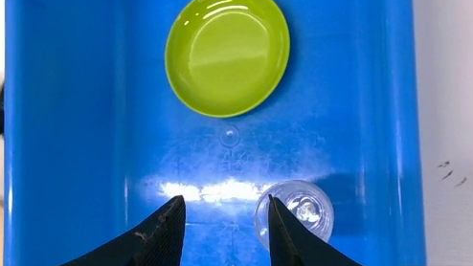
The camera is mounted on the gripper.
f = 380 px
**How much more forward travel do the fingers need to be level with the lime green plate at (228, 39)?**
30.3 centimeters

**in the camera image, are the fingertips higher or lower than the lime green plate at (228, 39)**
lower

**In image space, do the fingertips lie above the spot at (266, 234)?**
yes

